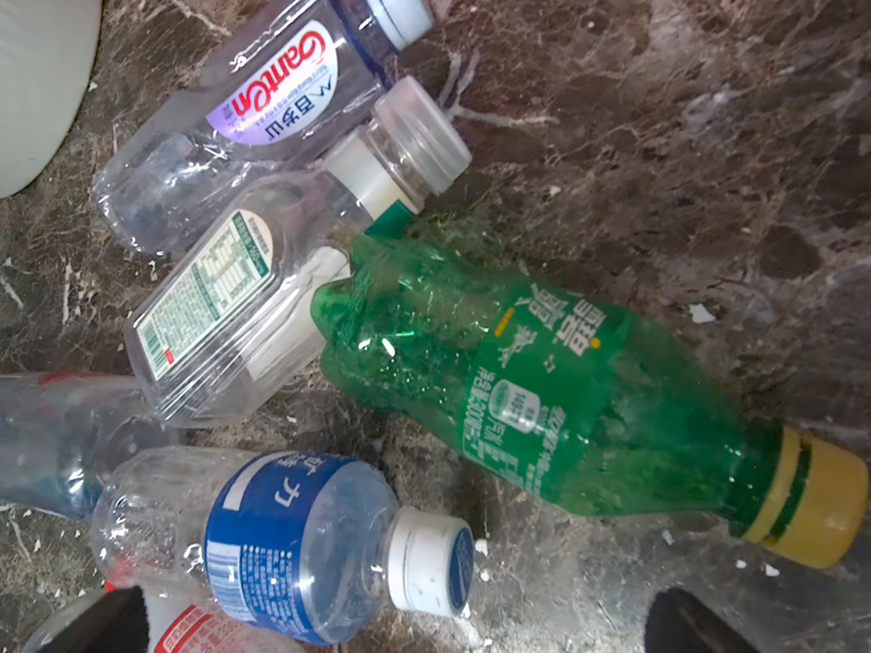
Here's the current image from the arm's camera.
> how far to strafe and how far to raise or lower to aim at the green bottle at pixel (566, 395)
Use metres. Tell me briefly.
0.048 m right and 0.012 m up, then it's aligned.
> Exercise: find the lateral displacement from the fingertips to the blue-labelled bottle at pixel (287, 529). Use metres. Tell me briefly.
For the blue-labelled bottle at pixel (287, 529): 0.035 m left.
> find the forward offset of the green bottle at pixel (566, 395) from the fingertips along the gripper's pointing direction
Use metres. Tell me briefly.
0.050 m or so.
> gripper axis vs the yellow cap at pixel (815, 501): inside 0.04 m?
No.
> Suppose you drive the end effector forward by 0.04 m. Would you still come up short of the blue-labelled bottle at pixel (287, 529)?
Yes.
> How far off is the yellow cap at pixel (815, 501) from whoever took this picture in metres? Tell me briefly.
Approximately 0.122 m.
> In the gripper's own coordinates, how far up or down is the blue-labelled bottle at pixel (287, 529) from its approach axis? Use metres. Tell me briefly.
It's 0.047 m down in the gripper's frame.
